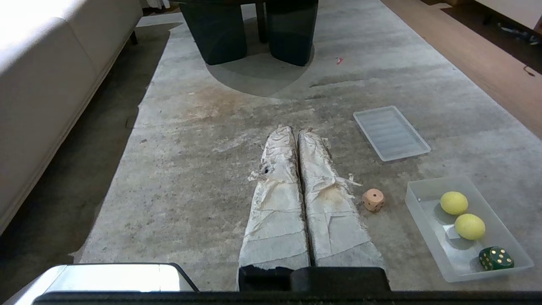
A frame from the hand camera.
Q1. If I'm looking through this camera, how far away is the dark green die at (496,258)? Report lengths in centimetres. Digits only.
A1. 64.7

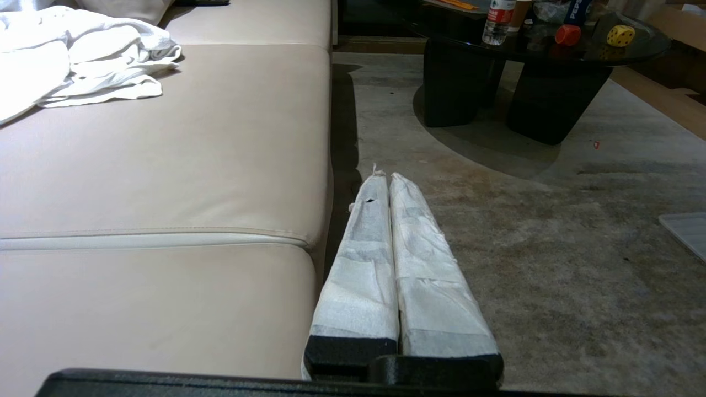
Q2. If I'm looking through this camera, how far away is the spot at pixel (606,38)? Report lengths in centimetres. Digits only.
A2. 110.9

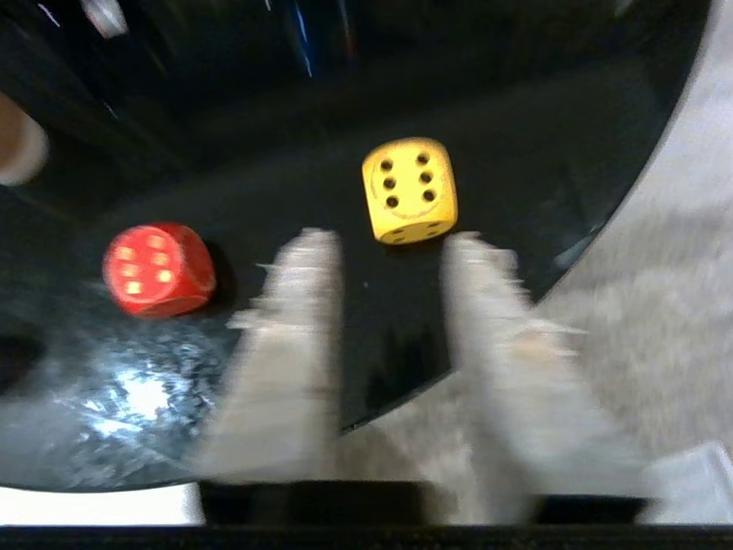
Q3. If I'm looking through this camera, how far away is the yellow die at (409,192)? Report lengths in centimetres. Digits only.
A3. 29.5

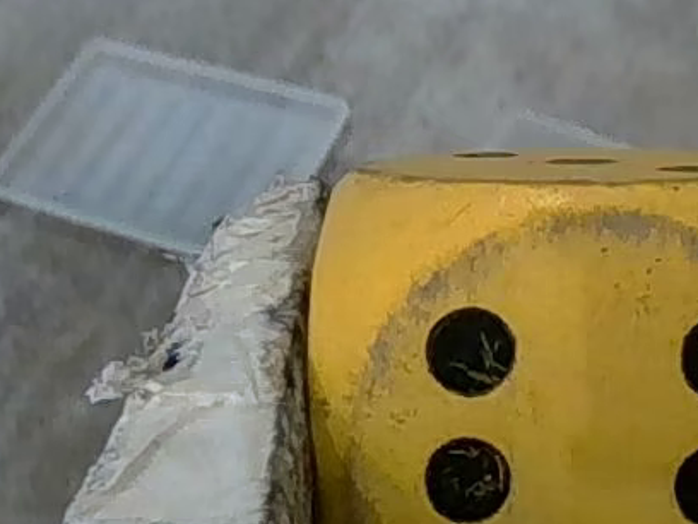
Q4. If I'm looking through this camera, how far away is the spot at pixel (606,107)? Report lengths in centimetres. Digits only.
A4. 93.0

